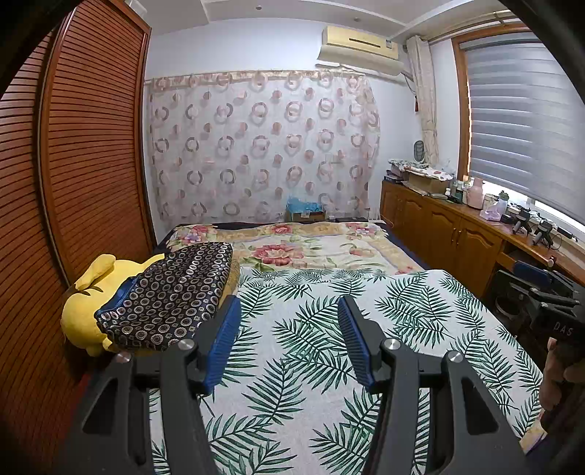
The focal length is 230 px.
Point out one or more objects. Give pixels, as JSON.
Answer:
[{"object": "dark ring-patterned folded garment", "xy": [172, 296]}, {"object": "yellow plush toy", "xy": [84, 310]}]

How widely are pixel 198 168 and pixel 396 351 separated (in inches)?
83.15

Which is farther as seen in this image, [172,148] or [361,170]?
[361,170]

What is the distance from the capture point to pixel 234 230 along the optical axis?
1.44 metres

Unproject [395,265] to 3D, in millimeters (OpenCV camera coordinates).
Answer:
(543, 116, 1072)

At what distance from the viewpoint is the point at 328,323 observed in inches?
14.68

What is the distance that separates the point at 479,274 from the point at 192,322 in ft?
5.14

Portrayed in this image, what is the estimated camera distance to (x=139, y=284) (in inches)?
11.97

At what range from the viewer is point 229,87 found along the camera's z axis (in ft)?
5.26

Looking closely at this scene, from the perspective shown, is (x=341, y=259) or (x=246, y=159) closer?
(x=341, y=259)

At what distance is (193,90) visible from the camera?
1.55 m

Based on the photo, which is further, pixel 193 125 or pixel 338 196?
pixel 338 196

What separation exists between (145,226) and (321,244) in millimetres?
1025

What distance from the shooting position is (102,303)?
0.44m

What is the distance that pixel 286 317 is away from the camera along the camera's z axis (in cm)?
39.0

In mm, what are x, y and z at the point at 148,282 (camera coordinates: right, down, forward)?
(-235, 67, 316)

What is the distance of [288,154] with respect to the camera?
1962 millimetres

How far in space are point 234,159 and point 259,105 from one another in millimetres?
543
